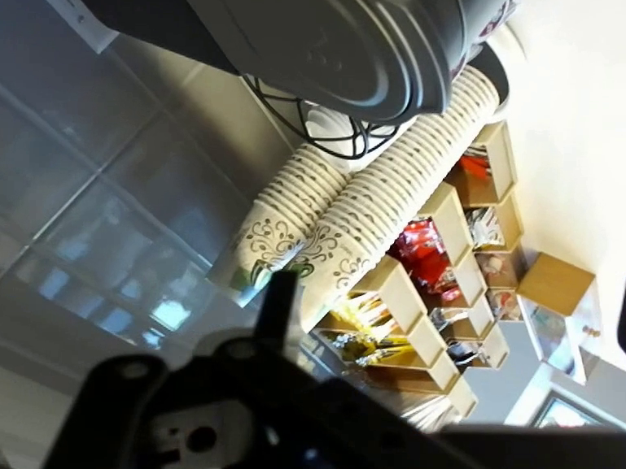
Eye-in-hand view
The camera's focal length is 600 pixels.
- What's the depth of pixel column 571, row 293 in this frame in inches? Tell me briefly.
- Pixel column 571, row 293 is at a depth of 42.1 inches.
- What's the depth of pixel column 443, row 301 in this frame in inches? Tell me briefly.
- Pixel column 443, row 301 is at a depth of 41.8 inches.
- What's the depth of pixel column 154, row 269 in this frame in inches? Tell me briefly.
- Pixel column 154, row 269 is at a depth of 31.6 inches.
- What's the depth of pixel column 547, row 281 in this frame in inches? Tell me briefly.
- Pixel column 547, row 281 is at a depth of 43.6 inches.
- What's the depth of pixel column 160, row 126 in this frame in inches? Tell me briefly.
- Pixel column 160, row 126 is at a depth of 28.4 inches.
- What's the depth of pixel column 539, row 106 in this frame in inches? Tell me briefly.
- Pixel column 539, row 106 is at a depth of 29.9 inches.
